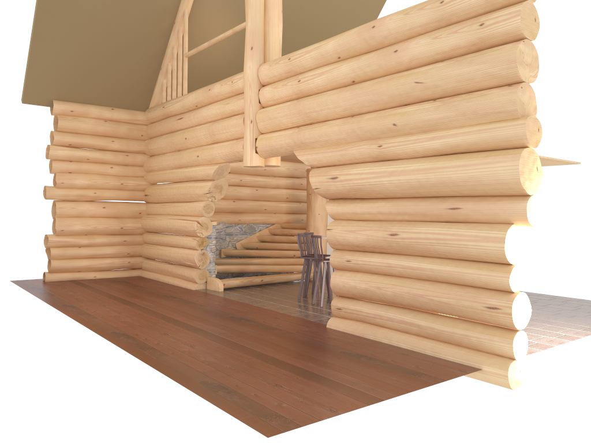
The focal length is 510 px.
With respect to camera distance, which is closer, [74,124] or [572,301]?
[572,301]

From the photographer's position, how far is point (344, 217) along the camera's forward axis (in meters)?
7.76

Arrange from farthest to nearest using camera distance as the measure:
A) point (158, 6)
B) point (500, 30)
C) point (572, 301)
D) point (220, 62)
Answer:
point (220, 62) > point (158, 6) > point (572, 301) > point (500, 30)

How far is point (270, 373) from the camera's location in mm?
5472

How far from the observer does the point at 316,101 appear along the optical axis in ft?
26.6

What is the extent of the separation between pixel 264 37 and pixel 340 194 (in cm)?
391

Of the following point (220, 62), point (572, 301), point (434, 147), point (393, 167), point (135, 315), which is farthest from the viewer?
point (220, 62)

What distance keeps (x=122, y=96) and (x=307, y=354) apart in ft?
31.4

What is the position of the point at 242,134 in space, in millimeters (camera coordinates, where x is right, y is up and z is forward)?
(-1029, 1693, 9977)

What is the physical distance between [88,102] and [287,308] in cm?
765

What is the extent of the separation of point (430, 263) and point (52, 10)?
9.72 metres

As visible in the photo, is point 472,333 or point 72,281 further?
point 72,281

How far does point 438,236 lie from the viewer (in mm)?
6243

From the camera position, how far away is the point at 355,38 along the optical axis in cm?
747

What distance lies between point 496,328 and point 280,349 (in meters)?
2.58

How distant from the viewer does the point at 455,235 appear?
6.06 meters

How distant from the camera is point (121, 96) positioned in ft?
42.9

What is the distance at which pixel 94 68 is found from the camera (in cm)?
1228

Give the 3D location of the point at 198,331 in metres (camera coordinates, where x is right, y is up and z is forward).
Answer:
(-1.40, -1.58, 7.37)

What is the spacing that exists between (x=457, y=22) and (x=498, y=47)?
772 millimetres

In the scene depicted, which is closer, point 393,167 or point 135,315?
point 393,167

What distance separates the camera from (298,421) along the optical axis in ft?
13.8

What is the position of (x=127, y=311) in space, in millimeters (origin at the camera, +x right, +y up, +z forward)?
(-2878, -1545, 8755)
